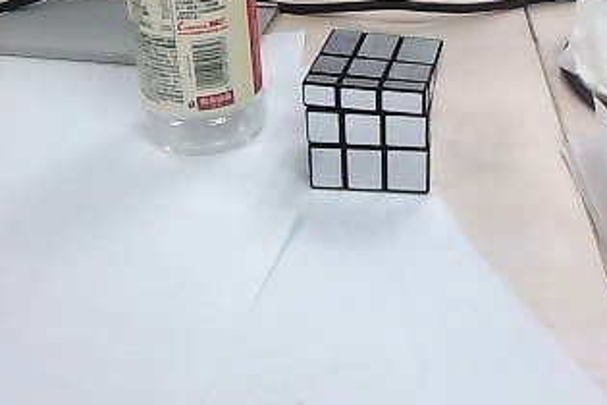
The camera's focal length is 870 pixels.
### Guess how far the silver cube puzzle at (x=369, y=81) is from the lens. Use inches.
Somewhere near 15.7 in.

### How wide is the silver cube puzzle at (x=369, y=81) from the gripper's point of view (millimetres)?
I'd put it at 57 mm.

